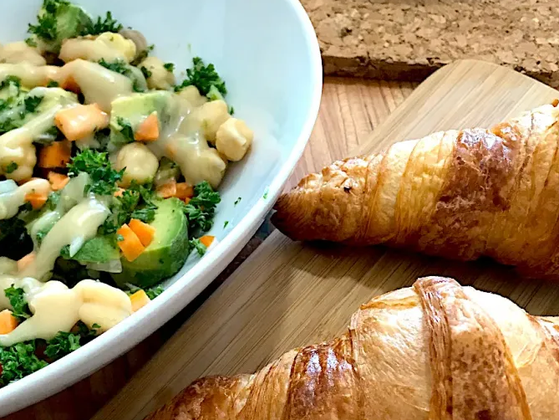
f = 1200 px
Tell me the distance from the viewpoint to the cork trivet. Answer: Estimated at 20.9 inches.
how far is the avocado chunk @ column 160, row 248 from the cork trivet @ column 423, row 3 in real life Answer: Just about 8.0 inches.
How far away does the avocado chunk @ column 160, row 248 sit from the point where this was shot? Answer: Maybe 15.4 inches.
Check: point column 534, row 169 nearer than 30 inches to camera? Answer yes or no. Answer: Yes.
Is point column 68, row 162 less than 7.2 inches from the camera? Answer yes or no. Answer: No.
please estimate depth for point column 422, row 163 Answer: Its depth is about 16.7 inches.
